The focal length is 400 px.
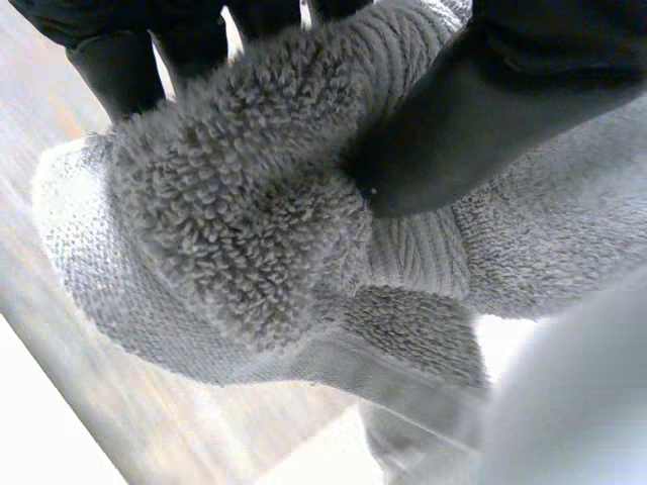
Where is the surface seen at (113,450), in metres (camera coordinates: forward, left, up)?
(0.563, 0.302, -0.293)

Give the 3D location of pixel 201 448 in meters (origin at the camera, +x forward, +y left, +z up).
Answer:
(0.578, 0.180, -0.297)

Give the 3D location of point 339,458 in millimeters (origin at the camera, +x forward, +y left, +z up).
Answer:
(536, -20, -289)

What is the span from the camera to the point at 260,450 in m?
0.589

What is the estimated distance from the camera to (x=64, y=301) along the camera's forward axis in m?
0.564

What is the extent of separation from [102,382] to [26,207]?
0.896ft

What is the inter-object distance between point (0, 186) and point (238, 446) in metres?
0.508

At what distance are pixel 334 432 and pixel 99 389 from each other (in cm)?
34.9

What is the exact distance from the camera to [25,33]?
0.560m

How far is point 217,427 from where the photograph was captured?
0.583m

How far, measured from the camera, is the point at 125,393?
56.9cm

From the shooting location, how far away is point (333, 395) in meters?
0.607

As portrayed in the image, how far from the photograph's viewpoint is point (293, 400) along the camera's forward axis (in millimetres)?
599

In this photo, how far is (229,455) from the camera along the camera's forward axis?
1.912 ft

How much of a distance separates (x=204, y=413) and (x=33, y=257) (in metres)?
0.333

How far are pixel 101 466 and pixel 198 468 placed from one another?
0.423 feet

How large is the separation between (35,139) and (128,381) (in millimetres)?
374

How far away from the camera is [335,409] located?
60.6 cm
